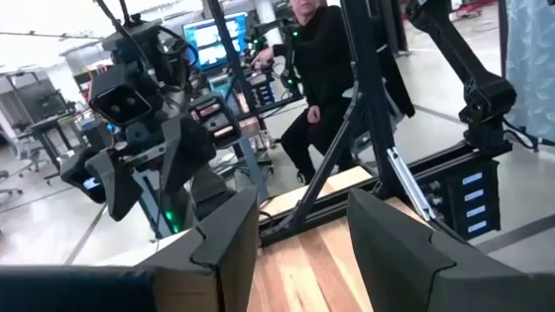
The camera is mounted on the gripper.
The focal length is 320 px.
I need to know which of pixel (16, 135) and pixel (208, 146) is farther from the camera. Tell me briefly.
Pixel (16, 135) is the farther one.
I need to know which of pixel (86, 60) and pixel (240, 21) is farther from the camera. Tell me briefly.
Pixel (86, 60) is the farther one.
I need to know which of pixel (345, 16) and pixel (460, 14) is farther from the camera. Tell me briefly.
Pixel (460, 14) is the farther one.
Pixel (24, 163) closer than 3 meters to the lens?
No.
